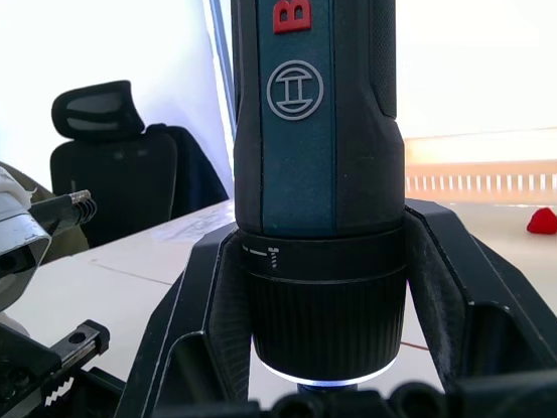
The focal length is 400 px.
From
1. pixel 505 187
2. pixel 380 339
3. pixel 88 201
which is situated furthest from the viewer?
pixel 505 187

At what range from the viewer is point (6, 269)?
10.9 centimetres

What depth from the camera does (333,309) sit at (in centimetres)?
8.1

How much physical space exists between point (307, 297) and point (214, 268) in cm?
2.0

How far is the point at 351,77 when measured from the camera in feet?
0.240

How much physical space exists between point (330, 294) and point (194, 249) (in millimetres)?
29

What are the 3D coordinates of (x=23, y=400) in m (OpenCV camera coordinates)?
(-0.080, 0.060, 0.123)

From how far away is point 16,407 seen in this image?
0.395ft

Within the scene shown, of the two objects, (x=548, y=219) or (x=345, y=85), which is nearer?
(x=345, y=85)

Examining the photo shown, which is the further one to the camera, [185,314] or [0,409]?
[0,409]

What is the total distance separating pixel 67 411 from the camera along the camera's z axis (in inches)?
5.66

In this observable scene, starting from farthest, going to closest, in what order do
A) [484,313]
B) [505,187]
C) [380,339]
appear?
[505,187], [380,339], [484,313]

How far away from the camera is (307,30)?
0.072 metres

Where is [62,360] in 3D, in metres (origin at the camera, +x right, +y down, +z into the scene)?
(-0.075, 0.052, 0.136)

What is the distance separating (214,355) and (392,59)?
0.211 feet

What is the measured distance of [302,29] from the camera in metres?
0.072

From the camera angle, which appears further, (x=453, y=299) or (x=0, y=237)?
(x=0, y=237)

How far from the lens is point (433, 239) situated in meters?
0.073

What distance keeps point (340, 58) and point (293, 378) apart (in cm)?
6.9

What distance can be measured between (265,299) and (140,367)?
31mm

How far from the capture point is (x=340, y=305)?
0.080 m

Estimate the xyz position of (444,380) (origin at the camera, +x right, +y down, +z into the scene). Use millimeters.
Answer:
(31, 32, 73)
